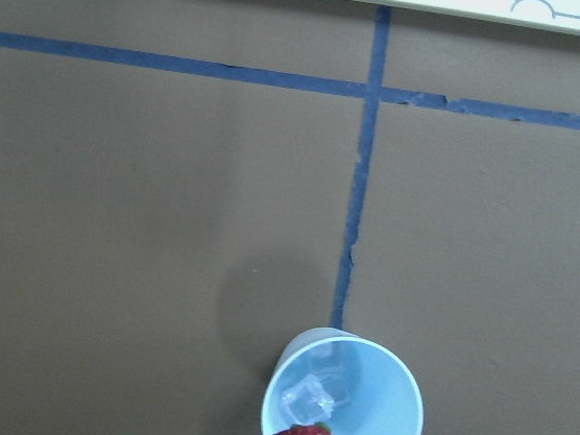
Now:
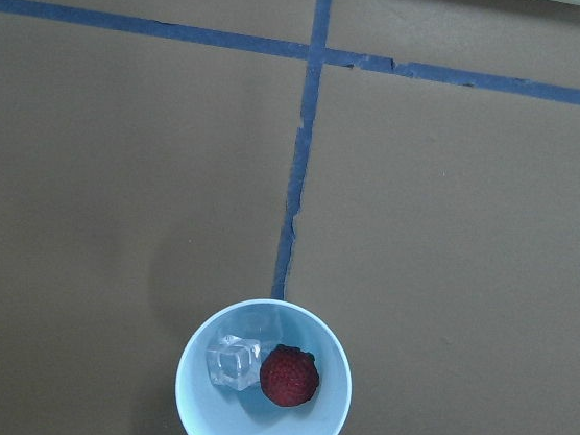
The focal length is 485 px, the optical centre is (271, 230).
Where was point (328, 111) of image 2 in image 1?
[383, 146]
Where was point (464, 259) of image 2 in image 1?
[512, 285]
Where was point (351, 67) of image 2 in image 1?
[405, 104]
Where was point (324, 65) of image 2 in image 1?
[381, 103]
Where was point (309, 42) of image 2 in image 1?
[366, 81]
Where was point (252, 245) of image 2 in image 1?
[314, 274]
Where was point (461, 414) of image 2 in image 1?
[509, 430]
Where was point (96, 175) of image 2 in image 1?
[167, 209]
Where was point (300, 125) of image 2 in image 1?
[358, 160]
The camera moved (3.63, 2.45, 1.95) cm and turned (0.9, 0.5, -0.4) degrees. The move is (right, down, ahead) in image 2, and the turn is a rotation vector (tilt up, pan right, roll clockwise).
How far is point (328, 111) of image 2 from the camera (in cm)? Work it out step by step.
Same point in image 1: (383, 146)
Lens distortion: small
Without the rotation = (383, 146) rotated by (-0.9, -0.5, 0.4) degrees = (379, 155)
Disparity in x = 379 − 328 = 51 px
Pixels from centre = 379 − 271 = 108 px
Depth = (focal length × move right − pixels from centre × move ahead) / disparity = (485 × 3.63 − 108 × 1.95) / 51 = (1760.55 − 210.6) / 51 = 1549.95 / 51 = 30.4 cm
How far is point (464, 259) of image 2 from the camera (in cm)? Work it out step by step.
Same point in image 1: (512, 285)
Lens distortion: small
Without the rotation = (512, 285) rotated by (-0.9, -0.5, 0.4) degrees = (507, 294)
Disparity in x = 507 − 464 = 43 px
Pixels from centre = 507 − 271 = 236 px
Depth = (focal length × move right − pixels from centre × move ahead) / disparity = (485 × 3.63 − 236 × 1.95) / 43 = (1760.55 − 460.2) / 43 = 1300.35 / 43 = 30.2 cm
